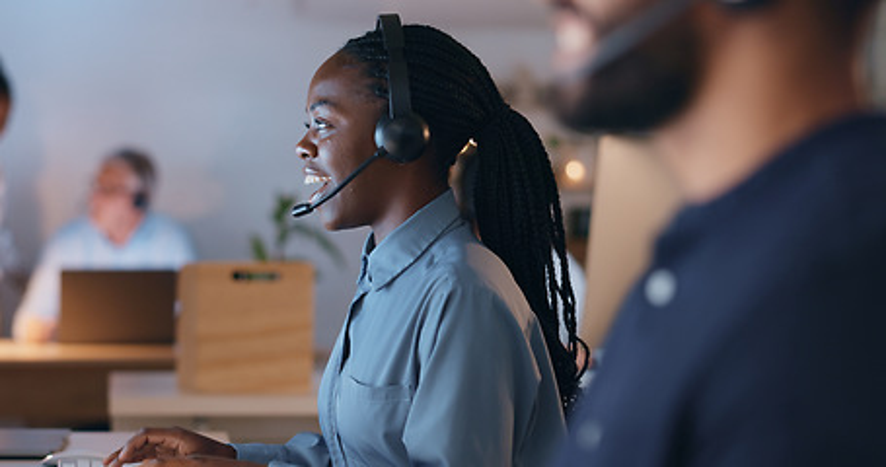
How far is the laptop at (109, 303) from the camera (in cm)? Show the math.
Edges: (60, 306), (174, 307)
Actual span ~ 37.2 cm
Apparent span = sqrt((174 - 60)**2 + (307 - 306)**2) = 114 px
Focal length ~ 1090 px
Distance from the camera = focal length * actual span / apparent span = 1090 * 37.2 / 114 = 355.7 cm
